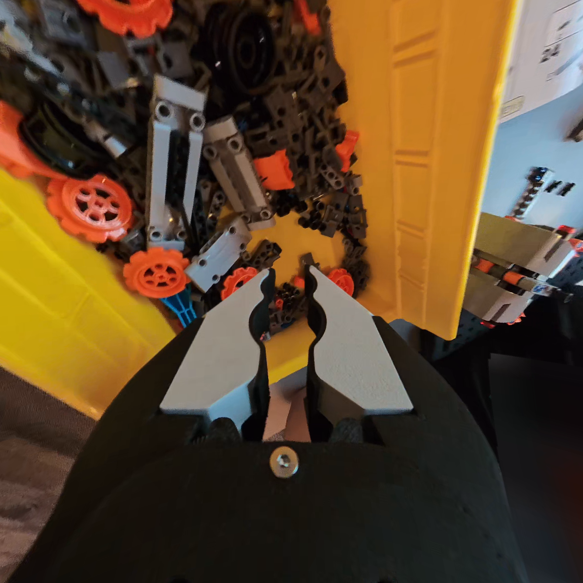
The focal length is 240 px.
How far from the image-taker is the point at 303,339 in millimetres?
236

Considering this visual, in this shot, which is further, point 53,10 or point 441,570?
point 53,10

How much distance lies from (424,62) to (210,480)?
17.5 cm

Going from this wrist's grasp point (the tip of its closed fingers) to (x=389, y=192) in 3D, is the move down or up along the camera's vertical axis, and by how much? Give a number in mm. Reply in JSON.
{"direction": "up", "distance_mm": 55}

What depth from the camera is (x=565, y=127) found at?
0.254 meters

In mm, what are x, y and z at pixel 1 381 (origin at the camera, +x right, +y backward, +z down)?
(-1062, -895, 328)

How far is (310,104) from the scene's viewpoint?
149 millimetres

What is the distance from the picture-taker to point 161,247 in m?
0.153

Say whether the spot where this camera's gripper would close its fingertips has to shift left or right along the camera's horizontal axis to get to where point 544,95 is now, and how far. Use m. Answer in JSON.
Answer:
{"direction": "right", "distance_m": 0.213}

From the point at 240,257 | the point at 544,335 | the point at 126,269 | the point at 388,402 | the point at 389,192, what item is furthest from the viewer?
the point at 544,335

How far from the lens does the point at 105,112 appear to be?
10.8cm

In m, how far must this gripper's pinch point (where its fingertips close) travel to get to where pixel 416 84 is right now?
0.112

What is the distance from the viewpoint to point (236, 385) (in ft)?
0.228

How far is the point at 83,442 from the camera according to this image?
1.171 m

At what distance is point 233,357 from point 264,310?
0.031 metres

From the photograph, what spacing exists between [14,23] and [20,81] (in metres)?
0.019

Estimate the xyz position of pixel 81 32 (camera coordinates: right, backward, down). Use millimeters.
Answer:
(-88, -103, -109)

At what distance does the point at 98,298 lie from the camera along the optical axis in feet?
0.444

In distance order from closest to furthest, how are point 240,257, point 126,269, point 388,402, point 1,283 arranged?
1. point 388,402
2. point 1,283
3. point 126,269
4. point 240,257

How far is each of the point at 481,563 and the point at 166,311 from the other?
8.33 inches

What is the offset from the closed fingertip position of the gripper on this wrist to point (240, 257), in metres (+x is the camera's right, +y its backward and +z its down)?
(-0.041, -0.050, -0.014)

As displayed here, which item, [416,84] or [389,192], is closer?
[416,84]

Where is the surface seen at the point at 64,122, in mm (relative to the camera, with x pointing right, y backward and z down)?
(-100, -108, -75)

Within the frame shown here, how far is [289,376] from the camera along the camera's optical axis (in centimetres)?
31.3

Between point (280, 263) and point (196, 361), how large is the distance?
0.152 meters

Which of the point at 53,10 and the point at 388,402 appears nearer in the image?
the point at 388,402

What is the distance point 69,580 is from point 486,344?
19.73 inches
